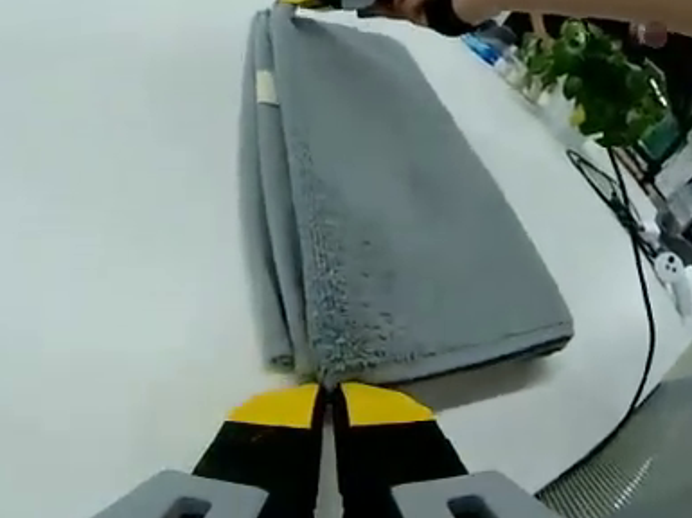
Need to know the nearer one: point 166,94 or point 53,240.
point 53,240
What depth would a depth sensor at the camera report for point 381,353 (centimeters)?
13.0
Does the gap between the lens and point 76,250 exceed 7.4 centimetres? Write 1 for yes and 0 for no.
1
